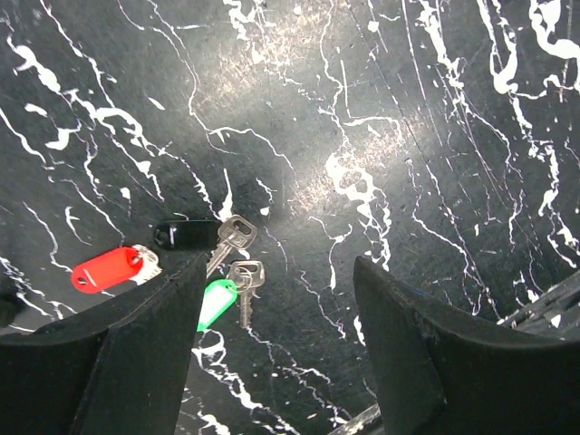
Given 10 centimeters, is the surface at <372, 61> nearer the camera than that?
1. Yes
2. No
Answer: 2
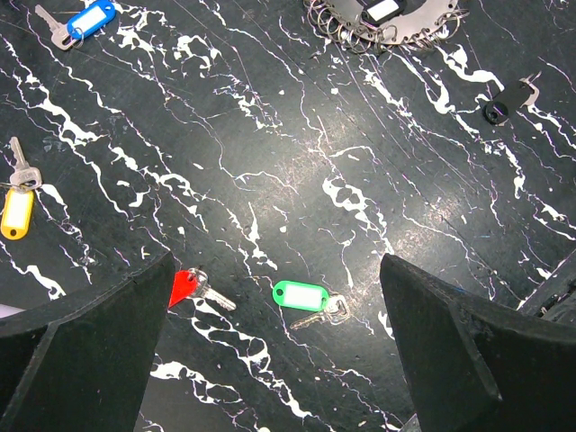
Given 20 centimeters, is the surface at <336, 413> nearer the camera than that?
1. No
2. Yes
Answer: 1
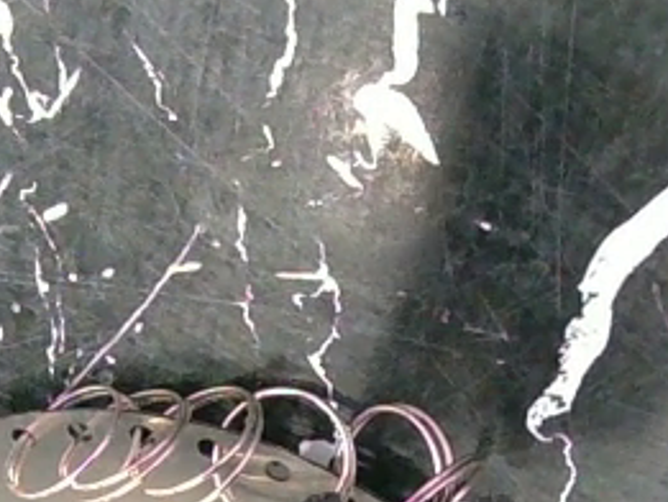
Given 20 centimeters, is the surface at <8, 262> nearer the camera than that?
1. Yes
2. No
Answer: 1
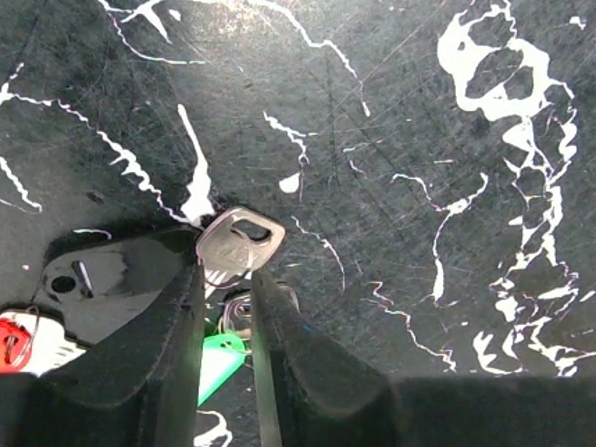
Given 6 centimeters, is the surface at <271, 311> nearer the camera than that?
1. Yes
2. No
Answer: 2
